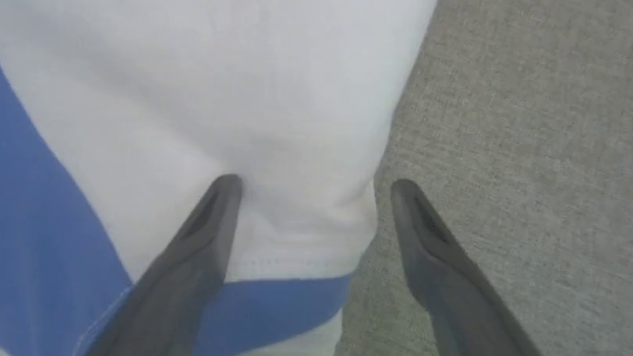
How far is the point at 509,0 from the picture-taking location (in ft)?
0.489

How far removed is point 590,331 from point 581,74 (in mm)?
90

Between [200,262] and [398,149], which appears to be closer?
[200,262]

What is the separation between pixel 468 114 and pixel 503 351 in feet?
0.307

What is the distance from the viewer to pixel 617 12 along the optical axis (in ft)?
0.496

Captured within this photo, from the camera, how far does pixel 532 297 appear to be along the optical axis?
12.9 cm

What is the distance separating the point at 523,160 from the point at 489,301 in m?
0.081

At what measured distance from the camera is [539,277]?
0.130 metres

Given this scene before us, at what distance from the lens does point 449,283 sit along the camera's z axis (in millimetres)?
79

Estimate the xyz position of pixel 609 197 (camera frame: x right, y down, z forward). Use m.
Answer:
(0.101, 0.007, 0.136)

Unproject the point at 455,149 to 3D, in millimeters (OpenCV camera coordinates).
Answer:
(49, -10, 137)

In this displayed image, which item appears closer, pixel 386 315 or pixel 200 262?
pixel 200 262

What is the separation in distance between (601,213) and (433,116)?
0.065 metres

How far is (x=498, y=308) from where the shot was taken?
71mm

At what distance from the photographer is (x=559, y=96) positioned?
0.142 metres

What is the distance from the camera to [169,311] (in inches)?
2.70

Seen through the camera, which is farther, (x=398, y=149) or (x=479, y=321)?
(x=398, y=149)

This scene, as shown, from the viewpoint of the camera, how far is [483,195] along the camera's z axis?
0.134 metres

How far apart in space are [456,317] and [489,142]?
0.083 meters

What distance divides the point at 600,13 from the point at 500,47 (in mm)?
46

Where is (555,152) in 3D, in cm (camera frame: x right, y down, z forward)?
(8.4, -0.9, 13.8)
